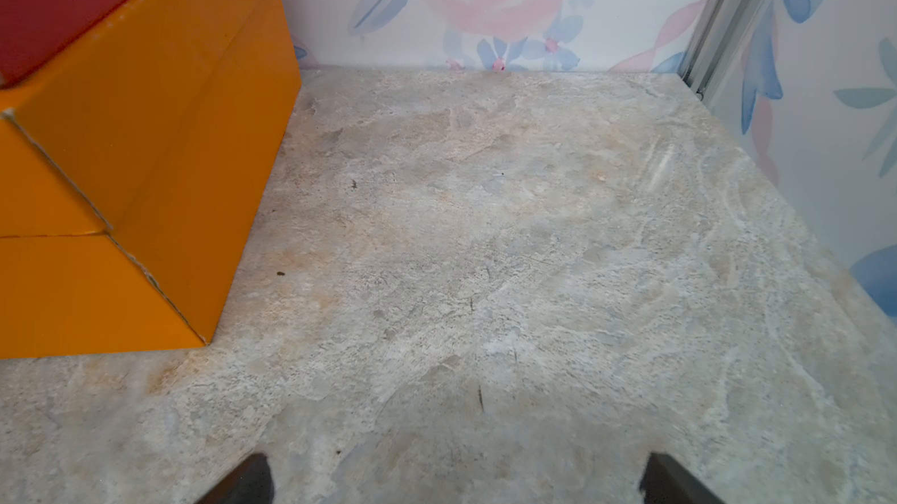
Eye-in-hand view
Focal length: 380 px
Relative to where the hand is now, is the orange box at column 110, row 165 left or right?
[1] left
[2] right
[1] left
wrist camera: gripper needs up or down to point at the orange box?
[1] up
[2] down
[1] up
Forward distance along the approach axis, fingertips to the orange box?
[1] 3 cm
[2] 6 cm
[2] 6 cm
